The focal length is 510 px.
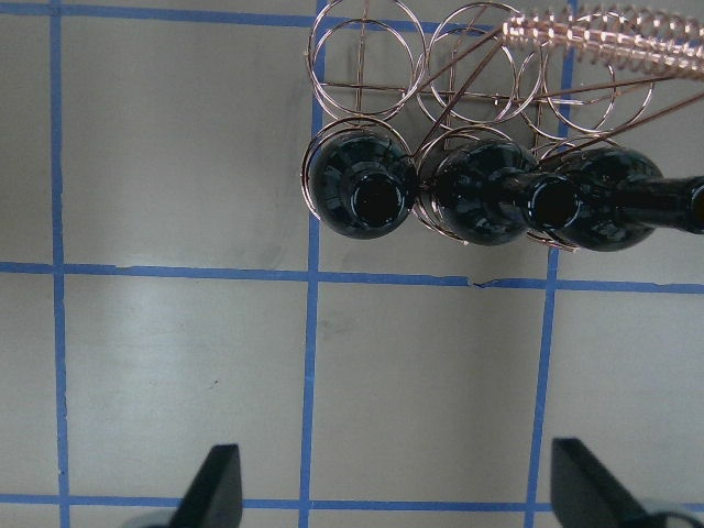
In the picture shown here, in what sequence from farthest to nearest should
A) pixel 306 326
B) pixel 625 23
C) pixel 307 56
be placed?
pixel 306 326 > pixel 307 56 > pixel 625 23

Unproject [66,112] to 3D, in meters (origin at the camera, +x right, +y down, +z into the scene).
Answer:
(-0.271, -0.137, 0.470)

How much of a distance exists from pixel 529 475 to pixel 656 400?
15.2 cm

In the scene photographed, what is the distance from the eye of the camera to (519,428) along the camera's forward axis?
52.3 cm

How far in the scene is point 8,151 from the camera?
1.548ft

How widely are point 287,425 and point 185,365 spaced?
11.8cm

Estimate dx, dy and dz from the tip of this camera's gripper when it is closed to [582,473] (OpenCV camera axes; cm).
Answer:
(4.4, -0.7, -3.4)

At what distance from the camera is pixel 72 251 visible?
485 mm

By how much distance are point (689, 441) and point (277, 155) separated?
0.52 meters

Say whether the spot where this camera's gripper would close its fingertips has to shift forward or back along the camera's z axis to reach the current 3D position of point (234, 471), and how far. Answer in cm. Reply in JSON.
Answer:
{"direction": "back", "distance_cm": 2.3}

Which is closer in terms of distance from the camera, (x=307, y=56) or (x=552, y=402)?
(x=307, y=56)

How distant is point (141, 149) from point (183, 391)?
0.781ft

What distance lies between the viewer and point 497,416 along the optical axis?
521 millimetres

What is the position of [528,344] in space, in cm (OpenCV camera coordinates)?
(17.1, 8.5, 51.3)

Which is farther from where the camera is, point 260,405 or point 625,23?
point 260,405

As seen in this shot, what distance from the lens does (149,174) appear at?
479 mm

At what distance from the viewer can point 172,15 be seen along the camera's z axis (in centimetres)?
46.2

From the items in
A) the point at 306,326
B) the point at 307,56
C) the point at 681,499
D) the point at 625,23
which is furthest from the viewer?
the point at 681,499

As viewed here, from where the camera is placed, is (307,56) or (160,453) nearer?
(307,56)

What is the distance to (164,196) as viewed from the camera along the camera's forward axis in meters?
0.48

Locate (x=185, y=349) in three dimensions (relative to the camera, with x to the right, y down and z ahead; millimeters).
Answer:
(-171, 87, 501)

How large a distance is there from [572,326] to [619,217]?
0.22 metres

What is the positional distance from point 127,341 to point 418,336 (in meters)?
0.29

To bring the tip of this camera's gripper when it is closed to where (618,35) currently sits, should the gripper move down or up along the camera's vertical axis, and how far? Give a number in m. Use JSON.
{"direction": "up", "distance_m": 0.142}

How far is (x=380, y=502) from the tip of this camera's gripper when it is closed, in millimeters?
414

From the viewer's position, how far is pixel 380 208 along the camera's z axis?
0.24 metres

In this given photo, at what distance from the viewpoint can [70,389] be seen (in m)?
0.50
